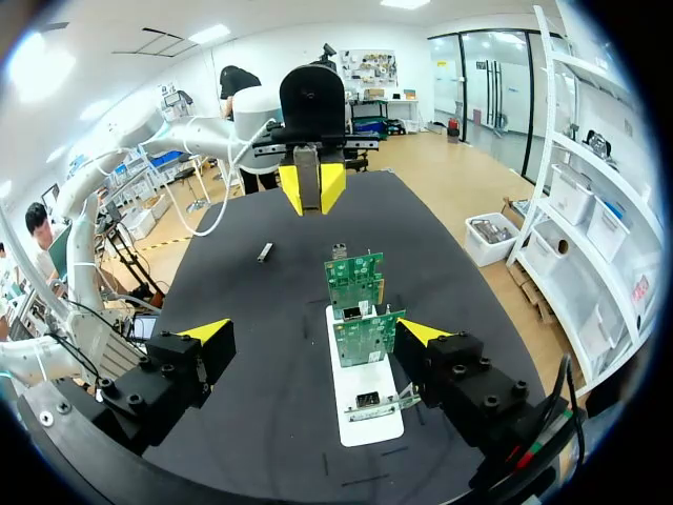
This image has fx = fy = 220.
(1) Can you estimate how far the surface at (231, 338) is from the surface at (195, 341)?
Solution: 3.3 cm
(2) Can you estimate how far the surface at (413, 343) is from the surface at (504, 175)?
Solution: 325.3 cm
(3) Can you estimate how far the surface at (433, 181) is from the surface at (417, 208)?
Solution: 191.1 cm
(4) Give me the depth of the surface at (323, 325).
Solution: 33.6 cm
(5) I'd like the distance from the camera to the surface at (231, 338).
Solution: 9.8 cm
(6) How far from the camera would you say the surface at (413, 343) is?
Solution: 8.3 cm
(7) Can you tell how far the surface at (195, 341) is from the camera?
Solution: 6.7 cm
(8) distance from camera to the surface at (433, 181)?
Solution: 209.5 cm
